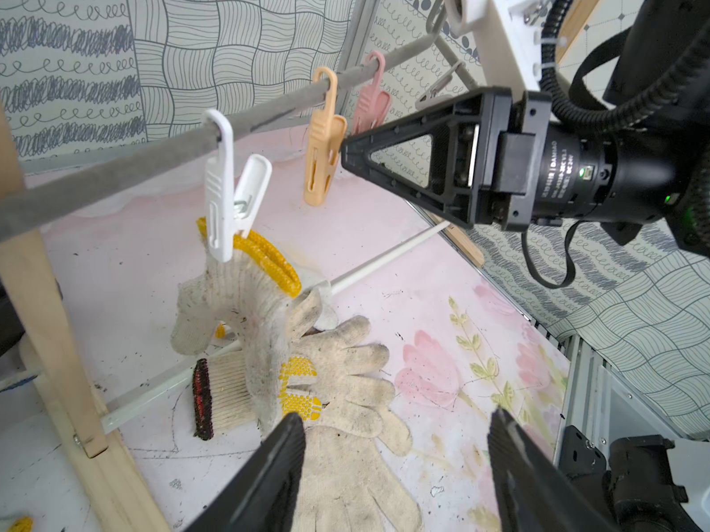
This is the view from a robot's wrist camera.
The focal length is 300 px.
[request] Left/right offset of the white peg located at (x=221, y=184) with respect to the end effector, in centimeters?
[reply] It comes to 7.8 centimeters left.
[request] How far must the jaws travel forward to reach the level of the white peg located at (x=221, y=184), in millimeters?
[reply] I'd say 71 millimeters.
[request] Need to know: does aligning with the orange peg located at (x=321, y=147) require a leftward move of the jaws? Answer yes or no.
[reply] Yes.
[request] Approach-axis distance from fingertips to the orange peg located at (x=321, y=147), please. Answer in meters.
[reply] It's 0.119 meters.
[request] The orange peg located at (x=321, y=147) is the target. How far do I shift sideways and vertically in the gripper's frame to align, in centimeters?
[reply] It's 4.3 centimeters left and 6.4 centimeters up.
